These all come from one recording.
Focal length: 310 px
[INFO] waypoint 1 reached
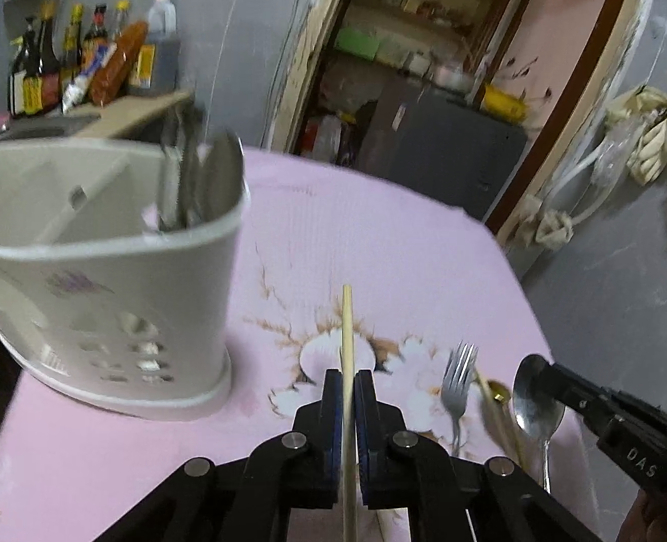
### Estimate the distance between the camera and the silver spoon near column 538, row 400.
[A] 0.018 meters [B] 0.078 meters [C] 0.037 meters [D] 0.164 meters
D

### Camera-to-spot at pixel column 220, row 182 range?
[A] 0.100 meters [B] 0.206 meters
A

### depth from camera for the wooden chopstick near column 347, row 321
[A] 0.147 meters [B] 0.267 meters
A

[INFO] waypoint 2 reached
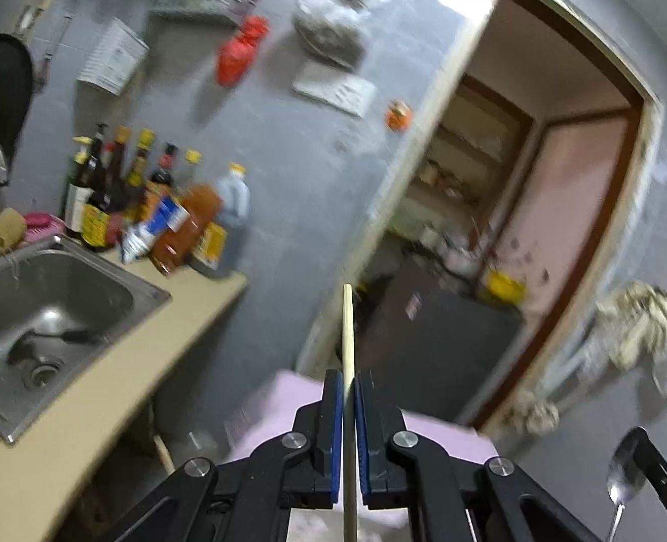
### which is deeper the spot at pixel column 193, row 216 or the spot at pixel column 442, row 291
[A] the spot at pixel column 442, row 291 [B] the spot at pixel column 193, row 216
A

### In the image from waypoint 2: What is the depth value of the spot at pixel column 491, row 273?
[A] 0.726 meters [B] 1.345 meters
B

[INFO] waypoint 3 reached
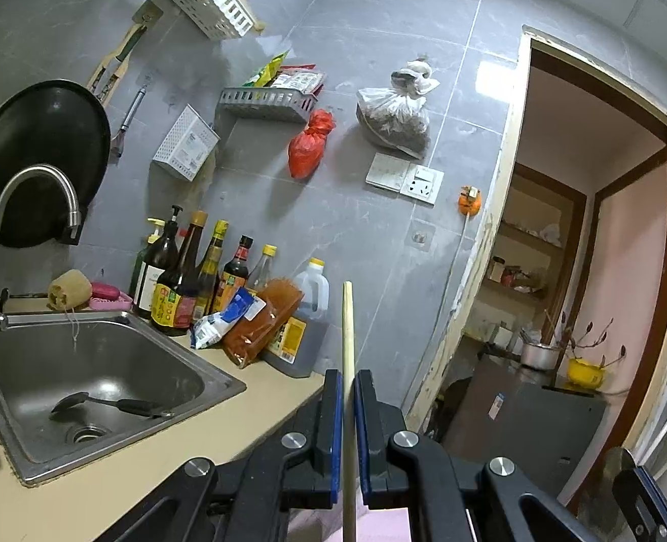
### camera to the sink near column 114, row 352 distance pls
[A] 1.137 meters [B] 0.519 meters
B

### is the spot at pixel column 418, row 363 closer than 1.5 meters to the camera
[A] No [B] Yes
B

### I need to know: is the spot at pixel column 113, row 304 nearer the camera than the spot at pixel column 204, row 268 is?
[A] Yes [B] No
A

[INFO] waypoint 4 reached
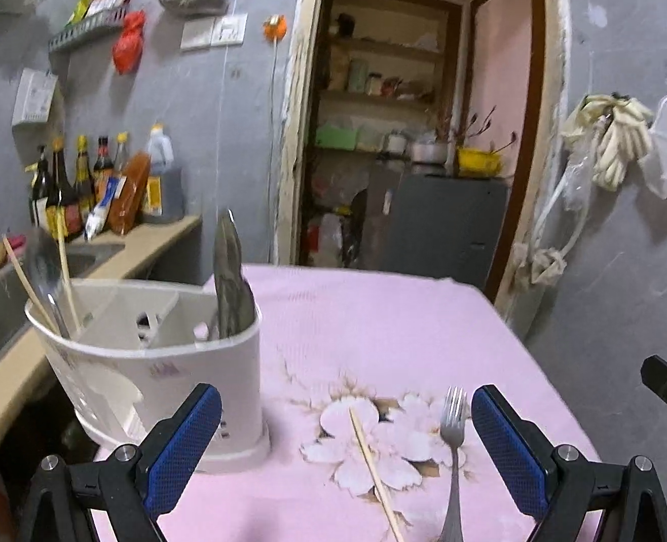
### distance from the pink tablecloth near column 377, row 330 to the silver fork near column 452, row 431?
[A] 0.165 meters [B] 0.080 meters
A

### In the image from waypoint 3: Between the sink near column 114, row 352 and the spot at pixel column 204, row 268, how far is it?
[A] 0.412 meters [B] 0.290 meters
B

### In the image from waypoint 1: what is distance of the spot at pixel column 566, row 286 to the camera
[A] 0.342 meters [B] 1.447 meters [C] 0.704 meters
C

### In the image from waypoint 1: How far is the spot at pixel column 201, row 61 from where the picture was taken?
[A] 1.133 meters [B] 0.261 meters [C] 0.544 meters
C

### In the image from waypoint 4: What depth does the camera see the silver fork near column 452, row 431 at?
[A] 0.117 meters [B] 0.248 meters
B

